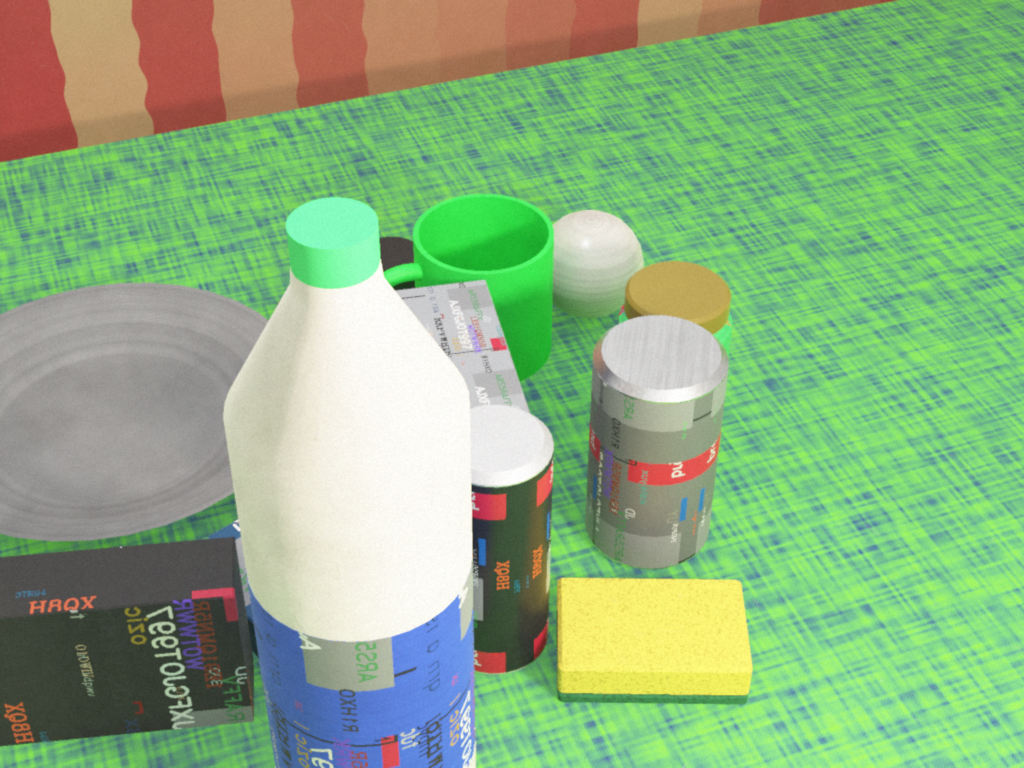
Query: Report the point-to-point distance between the sponge at (652, 641) and the bottle at (355, 512). In inches, please. Number only.
Result: 10.1
Query: Distance from the surface at (412, 350) to the plate at (117, 408) (inches)? Number only.
Result: 16.6
Query: Would the can at (654, 440) be more than 20 inches from the camera in this shot?
Result: Yes
Query: Determine whether the sponge at (652, 641) is positioned at a distance of less than 40 inches from the camera.
Result: Yes
Query: Which is farther from the spot the photo was taken from, the bottle at (355, 512) or the plate at (117, 408)?
Result: plate
Query: Is the separation between the surface at (303, 592) and the camera under 50 inches?
Result: Yes
Query: Tell me if the surface at (653, 390) is farther away than the surface at (600, 202).
Result: No
Query: Give me the range from the camera to the surface at (412, 350). In inches, please. Number only.
Result: 21.3
